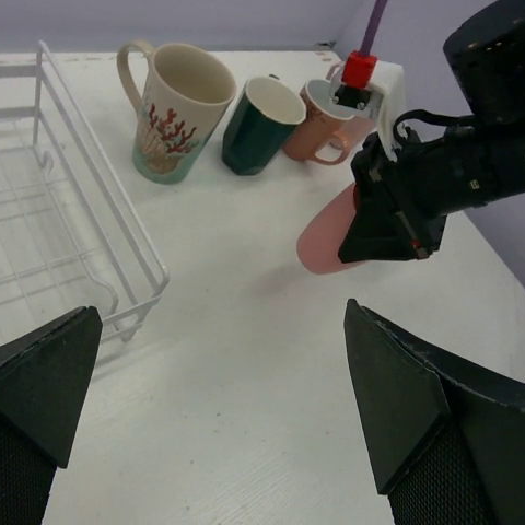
Operator: Okay, and how long is the dark green mug at (269, 112)? (Unit: centimetres) Answer in a sentence.
Robot: I'd say 12.4cm.
Operator: Not the length, the width: how wide is the dark green mug at (269, 112)? (Unit: centimetres) Answer in a sentence.
Robot: It measures about 7.2cm.
Operator: Report the point-to-point distance between the dark green mug at (269, 112) and the rack at (13, 229). (Unit: centimetres) Tell me briefly.
Robot: approx 32.2cm
Operator: Which lies at the greater depth: the floral mug at (184, 103) or the dark green mug at (269, 112)? Answer in a sentence.
Robot: My answer is the dark green mug.
Operator: Give the depth of the rack relative to the camera. (Unit: centimetres) Tell me briefly.
Robot: Around 42.2cm.
